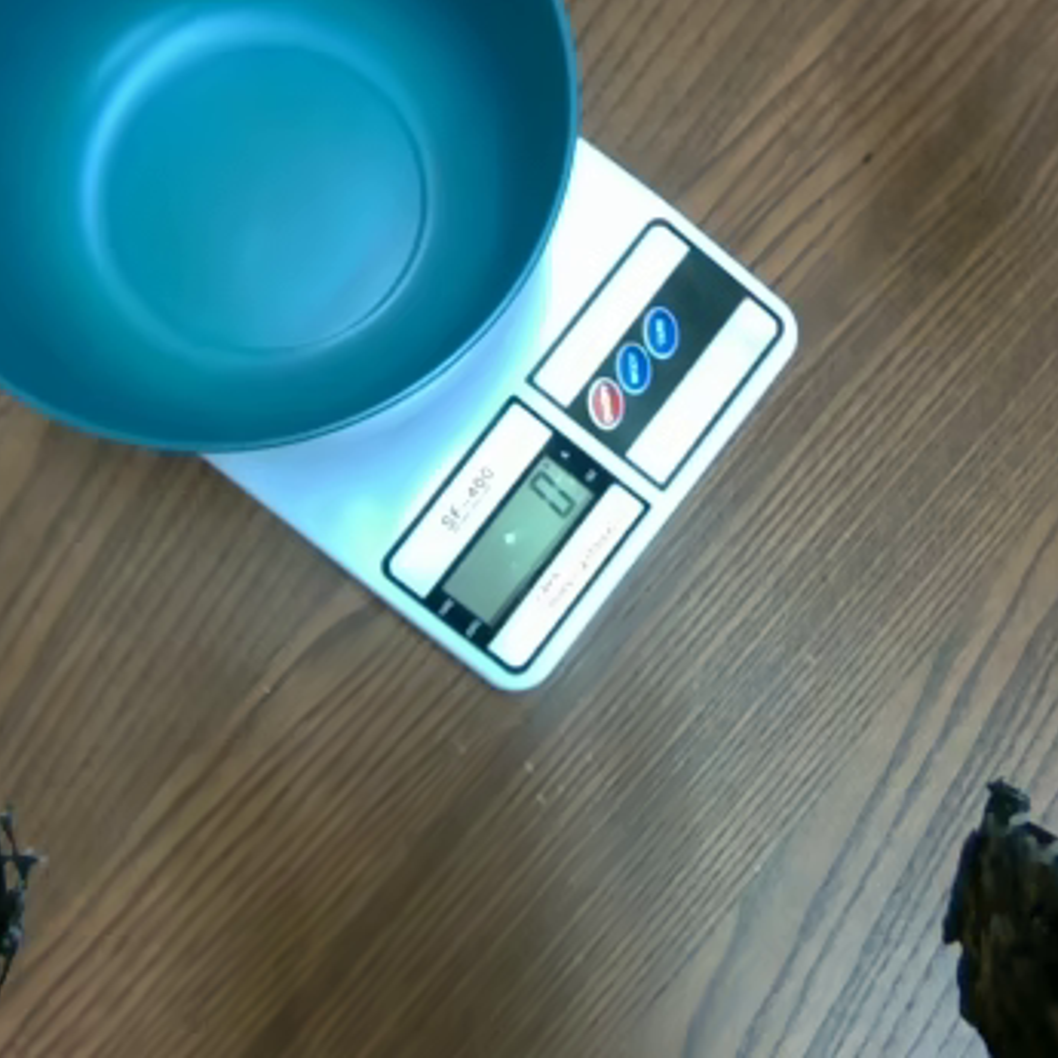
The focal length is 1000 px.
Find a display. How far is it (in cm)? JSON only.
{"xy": [522, 538], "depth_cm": 30.7}
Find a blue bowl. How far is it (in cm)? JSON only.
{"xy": [216, 154], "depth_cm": 29.3}
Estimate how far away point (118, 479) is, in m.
0.32
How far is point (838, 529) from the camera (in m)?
0.33
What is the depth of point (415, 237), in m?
0.30
